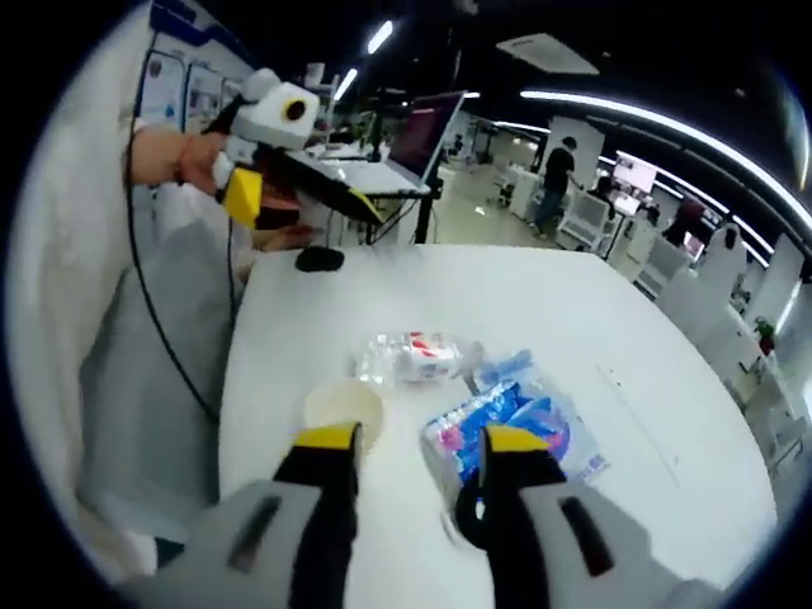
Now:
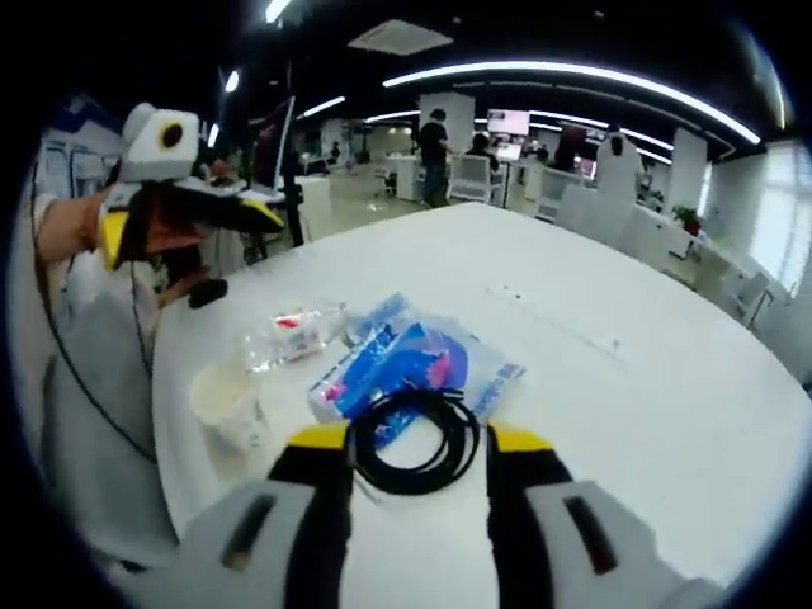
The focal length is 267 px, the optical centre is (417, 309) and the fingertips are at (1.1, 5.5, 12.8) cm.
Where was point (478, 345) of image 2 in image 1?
[580, 427]
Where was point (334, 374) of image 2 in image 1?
[454, 416]
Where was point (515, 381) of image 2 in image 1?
[600, 473]
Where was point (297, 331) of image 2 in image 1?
[432, 362]
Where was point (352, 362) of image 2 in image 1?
[474, 410]
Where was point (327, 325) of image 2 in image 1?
[460, 362]
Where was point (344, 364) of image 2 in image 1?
[466, 409]
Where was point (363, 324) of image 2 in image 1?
[491, 372]
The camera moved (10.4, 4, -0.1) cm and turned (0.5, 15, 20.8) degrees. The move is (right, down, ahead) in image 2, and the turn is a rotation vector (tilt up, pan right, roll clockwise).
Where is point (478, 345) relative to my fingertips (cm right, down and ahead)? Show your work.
Same point in image 1: (580, 427)
Lens distortion: too large to triangulate
Depth: about 32.8 cm
Right of the camera: about 7.8 cm
Down from the camera: about 4.5 cm
From the fingertips = (right, down, depth) - fingertips = (7.8, 4.5, 32.8) - (1.1, 5.5, 12.8) = (6.7, -1.0, 20.0) cm
Is that point where the fingertips would close? no
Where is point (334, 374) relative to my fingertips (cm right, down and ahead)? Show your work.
Same point in image 1: (454, 416)
Lens distortion: too large to triangulate
Depth: about 28.9 cm
Right of the camera: about -9.5 cm
Down from the camera: about 7.5 cm
From the fingertips = (right, down, depth) - fingertips = (-9.5, 7.5, 28.9) - (1.1, 5.5, 12.8) = (-10.6, 2.0, 16.1) cm
Is that point where the fingertips would close? no
